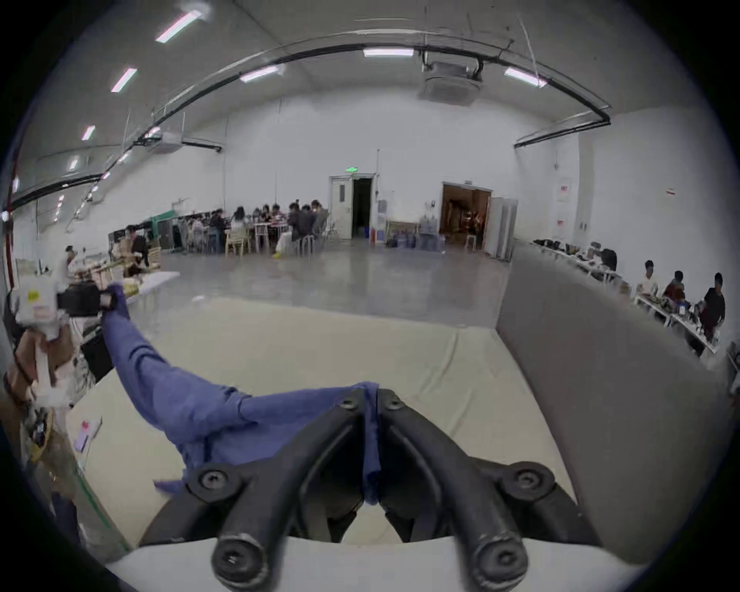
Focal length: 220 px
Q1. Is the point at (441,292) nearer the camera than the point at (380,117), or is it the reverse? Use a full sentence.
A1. For the point at (441,292) versus the point at (380,117), closer to the camera is the point at (441,292).

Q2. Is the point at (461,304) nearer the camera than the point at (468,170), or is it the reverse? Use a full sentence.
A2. For the point at (461,304) versus the point at (468,170), closer to the camera is the point at (461,304).

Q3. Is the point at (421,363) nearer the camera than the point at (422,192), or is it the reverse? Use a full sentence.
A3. For the point at (421,363) versus the point at (422,192), closer to the camera is the point at (421,363).

